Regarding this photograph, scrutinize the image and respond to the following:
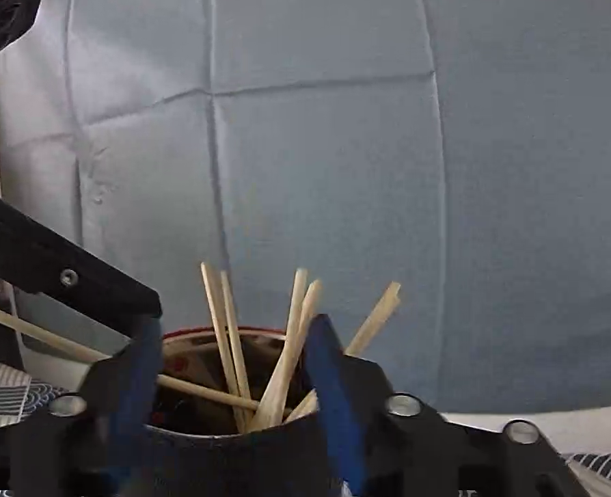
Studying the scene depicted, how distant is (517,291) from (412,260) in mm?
99

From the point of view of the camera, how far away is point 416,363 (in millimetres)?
366

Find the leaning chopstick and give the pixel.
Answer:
(24, 325)

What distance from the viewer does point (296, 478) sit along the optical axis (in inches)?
5.01

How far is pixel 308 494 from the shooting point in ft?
0.43

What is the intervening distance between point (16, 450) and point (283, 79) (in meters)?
0.35

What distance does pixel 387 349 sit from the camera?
0.37m

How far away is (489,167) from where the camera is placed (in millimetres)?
318

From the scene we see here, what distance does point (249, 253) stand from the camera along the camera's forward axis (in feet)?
1.28

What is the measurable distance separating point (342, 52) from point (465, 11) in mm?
117

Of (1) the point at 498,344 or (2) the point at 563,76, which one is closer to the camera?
(2) the point at 563,76

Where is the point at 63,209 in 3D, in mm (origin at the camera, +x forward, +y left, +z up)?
(457, 296, 46)

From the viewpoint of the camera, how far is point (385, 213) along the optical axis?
35.0cm

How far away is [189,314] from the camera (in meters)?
0.42

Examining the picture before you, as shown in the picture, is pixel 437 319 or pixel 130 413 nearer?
pixel 130 413

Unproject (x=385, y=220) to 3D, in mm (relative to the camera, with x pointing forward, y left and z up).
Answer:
(351, -67, 23)

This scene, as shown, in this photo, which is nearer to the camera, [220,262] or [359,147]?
[359,147]

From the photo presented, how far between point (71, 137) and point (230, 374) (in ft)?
1.28
